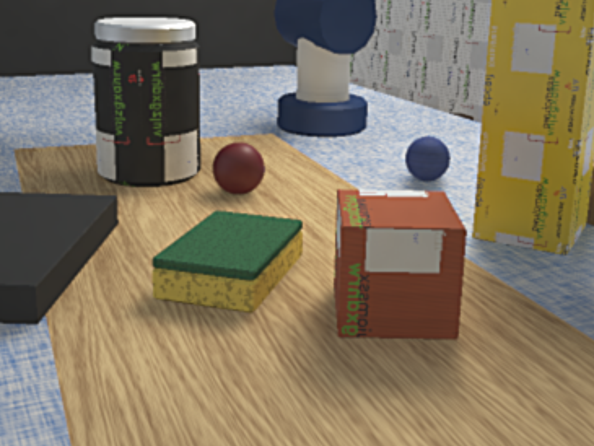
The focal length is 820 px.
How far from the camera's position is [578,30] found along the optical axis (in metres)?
0.51

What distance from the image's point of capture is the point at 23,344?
1.366 feet

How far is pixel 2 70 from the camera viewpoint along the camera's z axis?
4.001ft

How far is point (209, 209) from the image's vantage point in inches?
24.84

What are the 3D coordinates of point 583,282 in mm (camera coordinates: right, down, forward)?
(178, 37, 506)

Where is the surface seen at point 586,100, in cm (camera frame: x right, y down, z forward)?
(18.8, -8.0, 52.1)

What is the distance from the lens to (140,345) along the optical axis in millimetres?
416

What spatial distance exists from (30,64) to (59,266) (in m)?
0.86

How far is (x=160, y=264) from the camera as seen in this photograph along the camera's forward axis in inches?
18.10

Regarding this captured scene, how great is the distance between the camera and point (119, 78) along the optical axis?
2.136 feet

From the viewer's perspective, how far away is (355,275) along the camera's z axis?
0.42 metres
